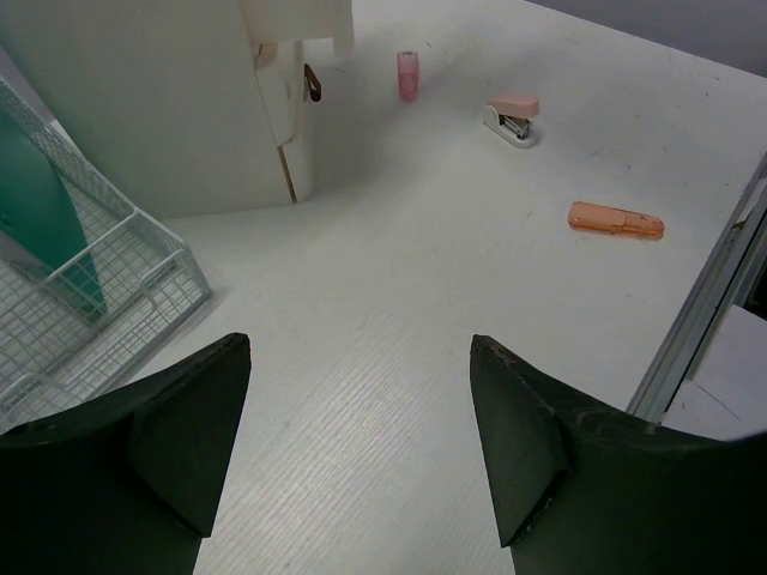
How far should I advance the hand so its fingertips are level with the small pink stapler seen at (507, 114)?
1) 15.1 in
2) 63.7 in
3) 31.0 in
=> 1) 15.1 in
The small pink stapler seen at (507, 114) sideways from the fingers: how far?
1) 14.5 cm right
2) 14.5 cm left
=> 1) 14.5 cm right
